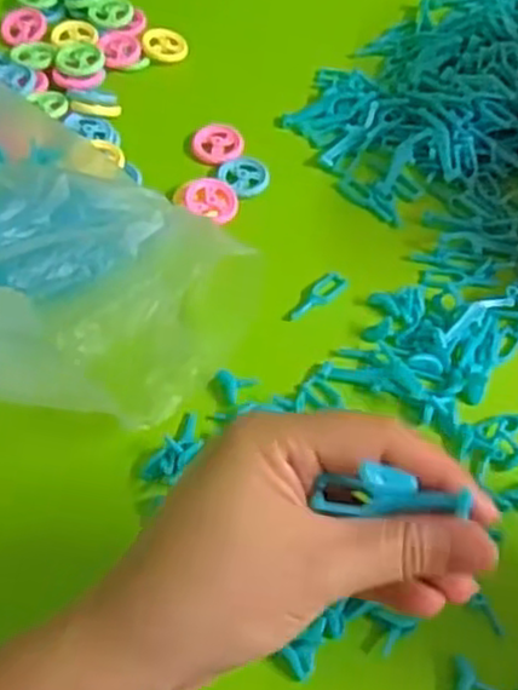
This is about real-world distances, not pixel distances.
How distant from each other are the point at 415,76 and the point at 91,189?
0.21 m

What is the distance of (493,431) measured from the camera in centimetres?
40.1

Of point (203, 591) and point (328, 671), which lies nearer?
point (203, 591)

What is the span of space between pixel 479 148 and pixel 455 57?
6.9 centimetres

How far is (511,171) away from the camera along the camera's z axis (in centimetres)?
48.5

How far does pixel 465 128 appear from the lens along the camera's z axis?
19.30 inches

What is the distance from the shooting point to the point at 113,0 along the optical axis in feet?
1.81

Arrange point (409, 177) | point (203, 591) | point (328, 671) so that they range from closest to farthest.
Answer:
1. point (203, 591)
2. point (328, 671)
3. point (409, 177)

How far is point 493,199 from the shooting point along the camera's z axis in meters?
0.48

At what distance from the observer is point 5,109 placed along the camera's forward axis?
47.6cm

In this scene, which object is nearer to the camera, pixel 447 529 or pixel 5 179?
pixel 447 529

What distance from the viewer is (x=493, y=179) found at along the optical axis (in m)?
0.48

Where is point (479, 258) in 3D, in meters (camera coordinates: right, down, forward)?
(0.117, -0.046, 0.459)

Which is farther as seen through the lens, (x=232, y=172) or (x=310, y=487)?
(x=232, y=172)

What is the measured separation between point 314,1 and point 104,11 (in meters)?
0.14

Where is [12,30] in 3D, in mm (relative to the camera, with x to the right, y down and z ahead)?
(-155, -198, 545)

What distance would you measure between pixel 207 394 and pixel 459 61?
0.27 m

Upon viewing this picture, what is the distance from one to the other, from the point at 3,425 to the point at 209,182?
0.18 metres

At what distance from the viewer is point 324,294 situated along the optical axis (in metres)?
0.45

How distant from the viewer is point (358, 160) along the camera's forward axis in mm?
495

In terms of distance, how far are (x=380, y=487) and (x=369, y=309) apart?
0.615 ft

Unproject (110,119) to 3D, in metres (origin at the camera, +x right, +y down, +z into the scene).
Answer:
(-0.086, -0.131, 0.503)

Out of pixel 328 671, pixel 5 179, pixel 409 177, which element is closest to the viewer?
pixel 328 671
